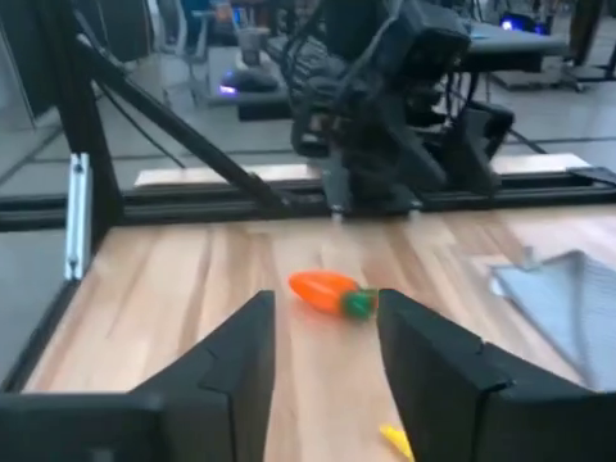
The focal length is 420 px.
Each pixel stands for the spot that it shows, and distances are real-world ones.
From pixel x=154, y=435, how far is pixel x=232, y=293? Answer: 42.1 centimetres
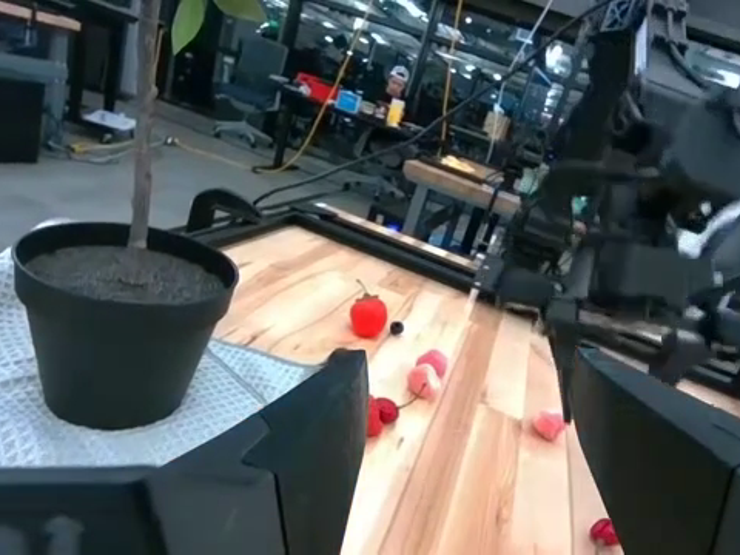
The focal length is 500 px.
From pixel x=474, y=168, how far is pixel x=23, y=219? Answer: 204.6 centimetres
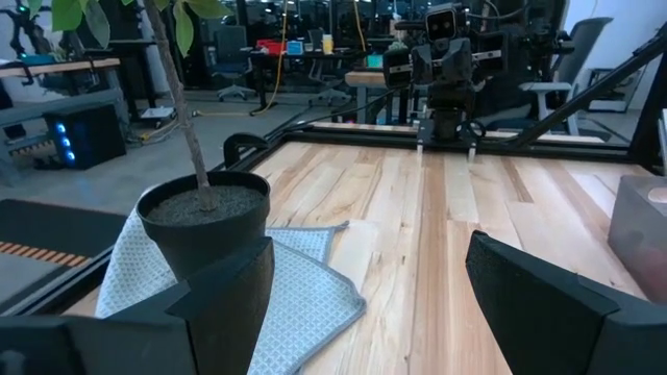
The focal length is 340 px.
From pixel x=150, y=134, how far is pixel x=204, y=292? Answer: 407.4 centimetres
